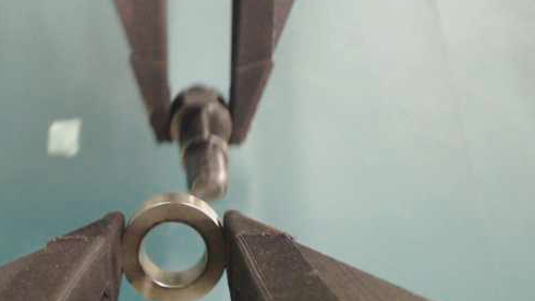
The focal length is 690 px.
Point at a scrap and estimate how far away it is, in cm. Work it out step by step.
Location: (64, 135)
Edges: (47, 136), (79, 138)
Size in the image = √((79 − 47)² + (138 − 136)²) = 32 px
Actual size ≈ 1.4 cm
Distance = focal length × actual size / size in the image = 690 × 1.4 / 32 = 30.2 cm
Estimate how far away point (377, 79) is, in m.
0.34
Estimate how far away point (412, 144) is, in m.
0.32
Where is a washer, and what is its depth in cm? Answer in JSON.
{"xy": [174, 248], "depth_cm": 27.4}
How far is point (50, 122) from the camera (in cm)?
29.4
